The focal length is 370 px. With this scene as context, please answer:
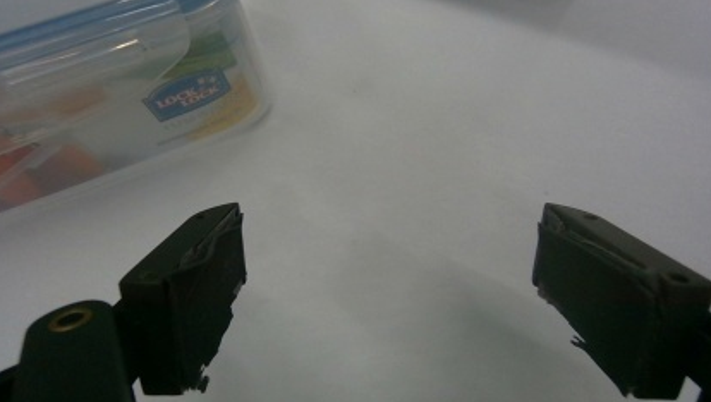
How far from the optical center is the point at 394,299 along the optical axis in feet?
0.44

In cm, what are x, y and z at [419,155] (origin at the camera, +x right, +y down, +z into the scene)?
(2.7, -1.9, 15.9)

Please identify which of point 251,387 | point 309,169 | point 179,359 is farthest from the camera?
point 309,169

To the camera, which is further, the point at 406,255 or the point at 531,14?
the point at 531,14

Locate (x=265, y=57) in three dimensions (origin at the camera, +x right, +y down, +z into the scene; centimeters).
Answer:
(-4.6, -7.3, 19.1)

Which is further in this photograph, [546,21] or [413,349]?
[546,21]

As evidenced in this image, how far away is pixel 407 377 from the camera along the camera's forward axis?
0.402 ft

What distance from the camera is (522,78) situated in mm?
173

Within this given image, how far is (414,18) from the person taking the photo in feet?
0.64

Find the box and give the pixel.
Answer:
[114,91]

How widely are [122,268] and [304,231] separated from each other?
7.3cm

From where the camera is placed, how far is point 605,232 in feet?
0.25

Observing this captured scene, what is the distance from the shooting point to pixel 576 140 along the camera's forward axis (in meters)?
0.16

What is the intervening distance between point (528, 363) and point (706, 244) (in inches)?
3.16

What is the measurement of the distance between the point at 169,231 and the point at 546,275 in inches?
5.39

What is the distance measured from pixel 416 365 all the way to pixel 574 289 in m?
0.06

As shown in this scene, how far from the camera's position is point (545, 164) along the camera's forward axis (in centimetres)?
15.2

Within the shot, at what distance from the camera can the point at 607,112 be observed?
16.1 cm
